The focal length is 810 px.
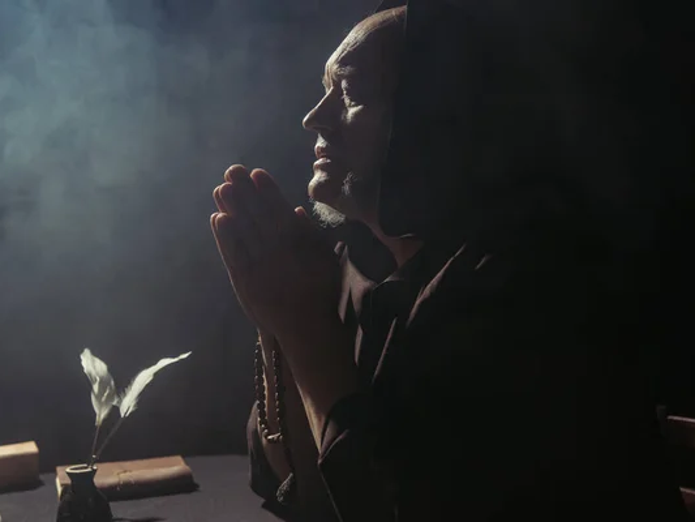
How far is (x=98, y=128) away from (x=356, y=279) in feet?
3.50

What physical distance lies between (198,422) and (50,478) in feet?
1.29

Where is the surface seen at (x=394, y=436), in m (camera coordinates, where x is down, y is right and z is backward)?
(0.16, 0.04, -0.74)

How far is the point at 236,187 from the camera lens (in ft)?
2.89

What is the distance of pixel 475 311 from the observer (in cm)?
74

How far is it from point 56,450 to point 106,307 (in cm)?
34

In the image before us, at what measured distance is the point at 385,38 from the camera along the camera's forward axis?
0.90m

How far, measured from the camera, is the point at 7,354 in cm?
181

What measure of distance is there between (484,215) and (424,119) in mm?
116

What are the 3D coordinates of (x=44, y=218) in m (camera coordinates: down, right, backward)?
(-0.10, -0.68, -1.84)

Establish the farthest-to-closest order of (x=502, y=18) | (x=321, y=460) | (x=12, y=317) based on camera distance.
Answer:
(x=12, y=317), (x=502, y=18), (x=321, y=460)

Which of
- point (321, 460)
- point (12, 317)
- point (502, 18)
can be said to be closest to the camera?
point (321, 460)

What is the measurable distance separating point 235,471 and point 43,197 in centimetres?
77

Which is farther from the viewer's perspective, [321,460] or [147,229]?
[147,229]

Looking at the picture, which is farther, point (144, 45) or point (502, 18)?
point (144, 45)

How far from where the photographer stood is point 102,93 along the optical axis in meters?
1.86

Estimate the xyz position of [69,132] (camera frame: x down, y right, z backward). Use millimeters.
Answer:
(-292, -630, -1849)

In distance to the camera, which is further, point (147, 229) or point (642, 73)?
point (147, 229)

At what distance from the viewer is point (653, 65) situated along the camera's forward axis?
961 mm

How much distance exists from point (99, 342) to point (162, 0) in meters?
0.80

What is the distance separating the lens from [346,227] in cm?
119

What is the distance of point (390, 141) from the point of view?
816 millimetres

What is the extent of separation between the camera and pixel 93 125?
6.10ft
